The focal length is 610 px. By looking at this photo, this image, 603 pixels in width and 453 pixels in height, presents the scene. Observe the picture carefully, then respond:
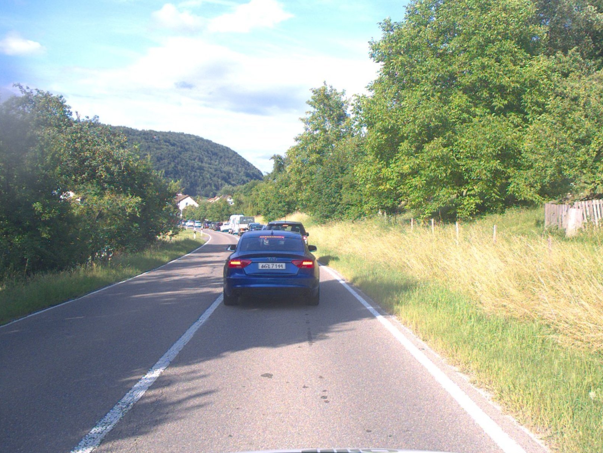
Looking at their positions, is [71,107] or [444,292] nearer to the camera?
[444,292]

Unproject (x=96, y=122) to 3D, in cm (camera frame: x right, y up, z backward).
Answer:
(-933, 449, -2790)

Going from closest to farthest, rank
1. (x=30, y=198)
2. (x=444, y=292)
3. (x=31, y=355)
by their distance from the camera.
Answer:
(x=31, y=355)
(x=444, y=292)
(x=30, y=198)

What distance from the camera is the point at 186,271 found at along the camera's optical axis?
19677mm

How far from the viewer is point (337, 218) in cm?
5396

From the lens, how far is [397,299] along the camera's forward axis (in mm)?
11684

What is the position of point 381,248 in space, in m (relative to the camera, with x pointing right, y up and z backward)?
(2.75, -0.71, -20.81)

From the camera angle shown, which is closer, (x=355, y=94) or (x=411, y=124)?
(x=411, y=124)

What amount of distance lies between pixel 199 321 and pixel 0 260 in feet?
30.1

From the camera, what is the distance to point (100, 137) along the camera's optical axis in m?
28.3

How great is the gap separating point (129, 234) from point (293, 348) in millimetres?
22172

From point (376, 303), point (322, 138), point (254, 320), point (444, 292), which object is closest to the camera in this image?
point (254, 320)

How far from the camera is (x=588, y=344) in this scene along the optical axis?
627 centimetres

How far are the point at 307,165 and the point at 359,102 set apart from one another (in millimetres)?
29987

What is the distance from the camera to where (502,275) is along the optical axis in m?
11.4

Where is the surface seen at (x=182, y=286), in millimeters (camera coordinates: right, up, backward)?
(-2946, -1408, -15128)

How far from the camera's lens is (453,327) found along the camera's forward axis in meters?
8.57

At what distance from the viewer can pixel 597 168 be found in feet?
61.4

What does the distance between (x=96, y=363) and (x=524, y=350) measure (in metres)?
4.64

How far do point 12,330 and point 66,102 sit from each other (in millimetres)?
24891

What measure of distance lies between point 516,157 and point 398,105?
613 cm

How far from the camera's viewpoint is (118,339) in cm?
804

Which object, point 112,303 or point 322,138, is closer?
point 112,303
